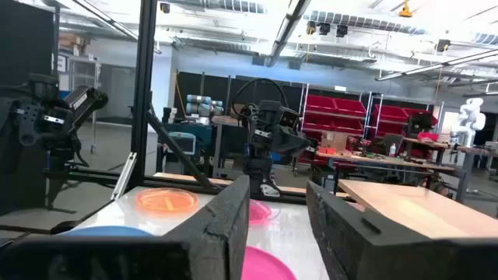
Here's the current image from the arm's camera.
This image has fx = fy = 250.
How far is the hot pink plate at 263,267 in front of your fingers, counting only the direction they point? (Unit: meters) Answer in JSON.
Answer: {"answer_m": 0.211}
